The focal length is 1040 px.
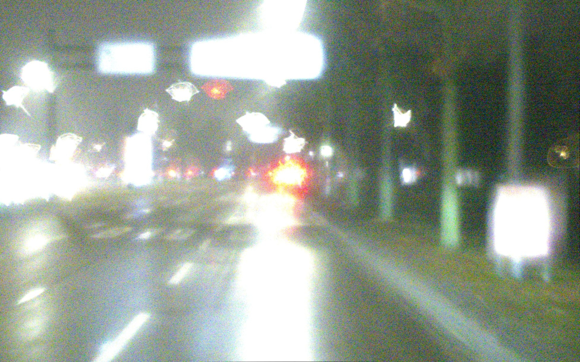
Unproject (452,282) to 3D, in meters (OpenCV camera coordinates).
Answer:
(2.05, 1.31, 12.95)

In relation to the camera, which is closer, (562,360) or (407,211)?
(562,360)

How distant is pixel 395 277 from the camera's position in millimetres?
14884

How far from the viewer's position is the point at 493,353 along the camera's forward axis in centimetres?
840

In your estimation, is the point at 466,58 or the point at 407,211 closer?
the point at 466,58

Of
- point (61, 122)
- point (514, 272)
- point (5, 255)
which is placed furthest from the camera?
point (61, 122)

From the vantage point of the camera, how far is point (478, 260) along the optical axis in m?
16.7

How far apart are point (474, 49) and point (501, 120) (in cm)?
3825

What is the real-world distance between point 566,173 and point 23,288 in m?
36.2

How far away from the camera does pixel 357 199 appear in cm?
4287

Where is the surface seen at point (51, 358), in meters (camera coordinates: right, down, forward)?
(-1.90, 1.45, 8.34)

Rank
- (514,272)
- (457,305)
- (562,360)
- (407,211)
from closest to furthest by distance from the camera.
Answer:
(562,360) → (457,305) → (514,272) → (407,211)

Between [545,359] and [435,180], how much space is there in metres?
55.4

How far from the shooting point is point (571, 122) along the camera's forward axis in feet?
155

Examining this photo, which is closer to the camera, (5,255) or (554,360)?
(554,360)

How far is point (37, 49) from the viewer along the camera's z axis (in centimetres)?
4166

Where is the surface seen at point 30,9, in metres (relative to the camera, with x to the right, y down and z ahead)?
(-10.36, -6.75, 41.74)

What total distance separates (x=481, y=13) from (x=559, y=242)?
668cm

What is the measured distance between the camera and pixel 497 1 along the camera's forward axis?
1742cm

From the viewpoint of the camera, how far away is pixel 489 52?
18.1 m

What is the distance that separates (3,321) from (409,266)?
6619mm

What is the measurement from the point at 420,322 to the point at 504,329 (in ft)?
5.73

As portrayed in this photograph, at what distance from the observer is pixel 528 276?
13405 mm
